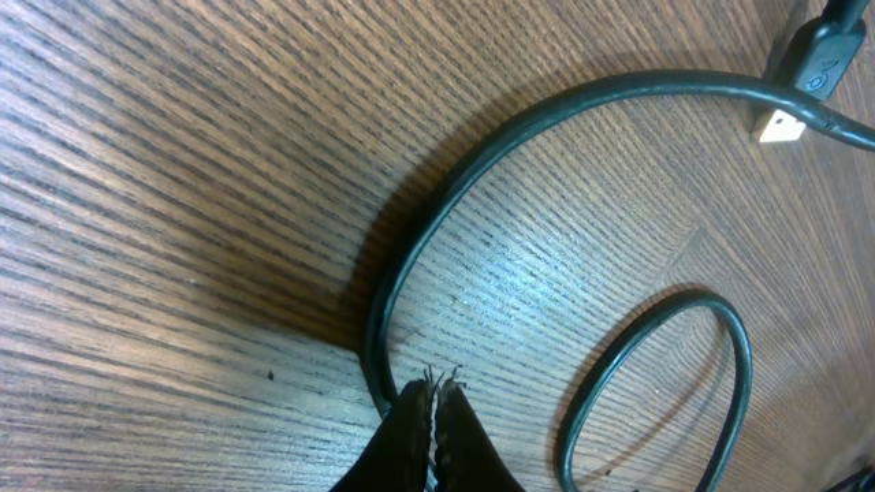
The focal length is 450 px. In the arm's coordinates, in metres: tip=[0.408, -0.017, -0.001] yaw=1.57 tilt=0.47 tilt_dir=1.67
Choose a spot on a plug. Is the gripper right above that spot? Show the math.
Plug: at (827, 40)
Going straight down, the gripper lands at: (409, 368)
Error right in the picture ≈ 0.113 m
Error up in the picture ≈ 0.074 m
Picture right, in the arm's axes = (cos(yaw), sin(yaw)) = (cos(1.57), sin(1.57)) = (0.001, 1.000)
Picture up, in the arm's axes = (-sin(yaw), cos(yaw)) = (-1.000, 0.001)
Move = error right * picture right + error up * picture up = 0.113 * (0.001, 1.000) + 0.074 * (-1.000, 0.001) = (-0.074, 0.113) m
New position = tip + move = (0.408, -0.017) + (-0.074, 0.113) = (0.334, 0.096) m
Length of the move = sqrt((-0.074)^2 + 0.113^2) = 0.135 m
Lined up (within 0.02 m)? 0.135 >= 0.02, so no
